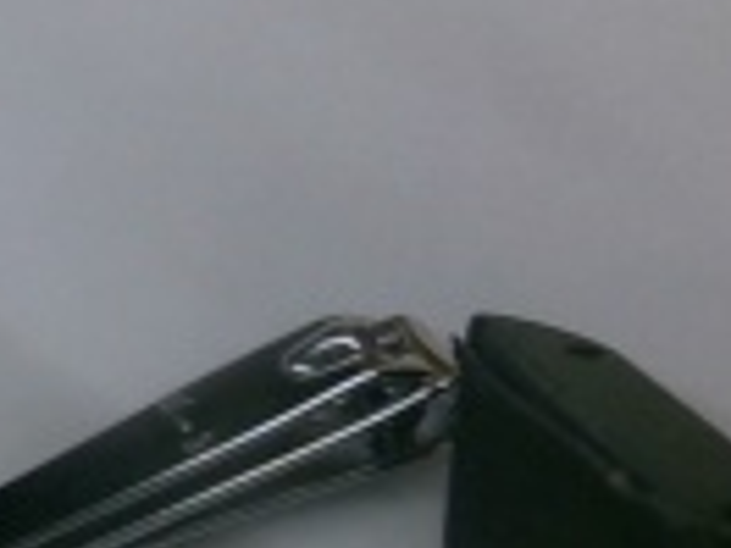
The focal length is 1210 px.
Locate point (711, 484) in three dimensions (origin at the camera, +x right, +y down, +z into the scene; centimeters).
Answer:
(1.9, 1.2, 7.4)

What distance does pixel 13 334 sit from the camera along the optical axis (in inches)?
4.62

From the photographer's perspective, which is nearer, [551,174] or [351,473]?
[351,473]

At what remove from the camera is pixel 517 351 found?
0.287 feet

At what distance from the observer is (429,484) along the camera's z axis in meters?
0.114

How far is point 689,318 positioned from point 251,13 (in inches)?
2.27

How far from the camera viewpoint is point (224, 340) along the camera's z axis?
11.9 cm

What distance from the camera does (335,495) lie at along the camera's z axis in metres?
0.112

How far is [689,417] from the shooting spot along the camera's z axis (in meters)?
0.082

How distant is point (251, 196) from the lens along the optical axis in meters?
0.129

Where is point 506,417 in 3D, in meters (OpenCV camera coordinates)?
(0.009, 0.010, 0.084)

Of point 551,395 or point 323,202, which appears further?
point 323,202

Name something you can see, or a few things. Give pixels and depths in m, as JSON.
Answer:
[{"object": "small metal nail clipper", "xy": [146, 489], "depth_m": 0.105}]

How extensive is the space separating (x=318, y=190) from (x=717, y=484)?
64 millimetres

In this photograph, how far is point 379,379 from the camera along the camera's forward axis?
11.2 cm

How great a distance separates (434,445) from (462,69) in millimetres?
46

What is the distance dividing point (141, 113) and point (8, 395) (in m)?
0.037
